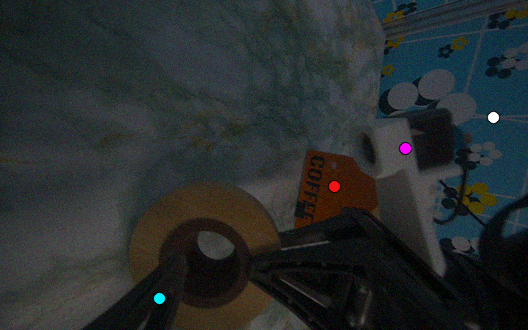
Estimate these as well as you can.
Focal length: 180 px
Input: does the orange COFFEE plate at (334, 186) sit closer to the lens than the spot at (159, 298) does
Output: no
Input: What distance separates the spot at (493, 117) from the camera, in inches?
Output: about 17.8 in
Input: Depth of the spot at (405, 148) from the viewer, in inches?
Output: about 4.0 in
